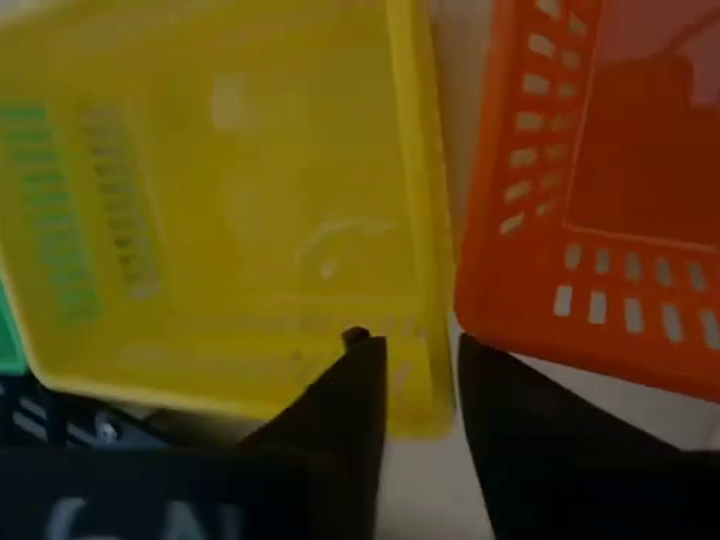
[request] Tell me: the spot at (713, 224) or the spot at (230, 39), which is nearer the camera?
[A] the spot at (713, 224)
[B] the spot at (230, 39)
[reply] A
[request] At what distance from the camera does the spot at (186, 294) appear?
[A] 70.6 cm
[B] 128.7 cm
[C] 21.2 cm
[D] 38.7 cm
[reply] C
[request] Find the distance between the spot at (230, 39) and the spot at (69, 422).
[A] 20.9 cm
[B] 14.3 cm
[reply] A
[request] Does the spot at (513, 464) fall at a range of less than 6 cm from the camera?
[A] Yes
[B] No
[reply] B
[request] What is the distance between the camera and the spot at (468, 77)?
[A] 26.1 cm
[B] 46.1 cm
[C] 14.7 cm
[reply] C
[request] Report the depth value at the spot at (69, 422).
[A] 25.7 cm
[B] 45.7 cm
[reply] A
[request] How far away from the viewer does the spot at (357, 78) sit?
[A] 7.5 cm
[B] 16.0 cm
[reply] B
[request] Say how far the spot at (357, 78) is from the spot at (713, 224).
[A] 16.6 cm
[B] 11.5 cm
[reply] B
